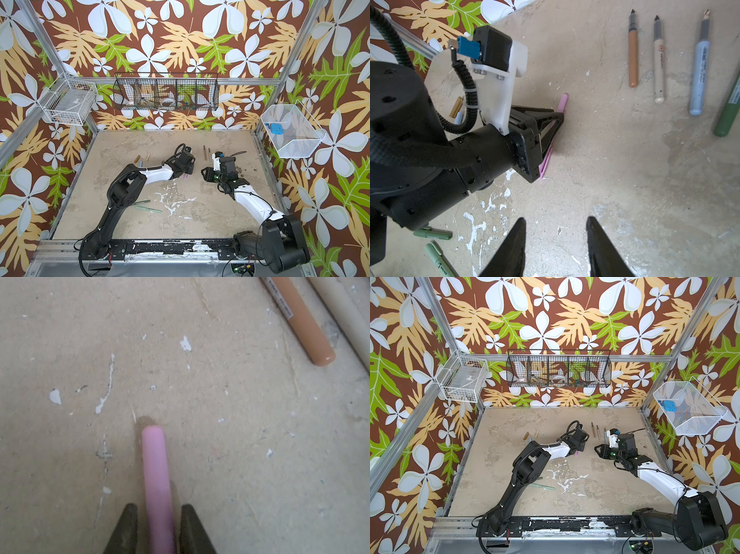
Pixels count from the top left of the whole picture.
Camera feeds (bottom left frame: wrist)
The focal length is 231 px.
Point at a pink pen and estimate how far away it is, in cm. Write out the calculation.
Pixel: (153, 463)
Endpoints: (147, 512), (172, 510)
Apparent span = √((172 - 147)² + (512 - 510)²) = 25 px
True span ≈ 1.0 cm
Depth = focal length · true span / apparent span = 231 · 1.0 / 25 = 9.2 cm
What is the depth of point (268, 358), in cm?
12.8
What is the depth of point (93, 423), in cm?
10.9
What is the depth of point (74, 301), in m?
0.128
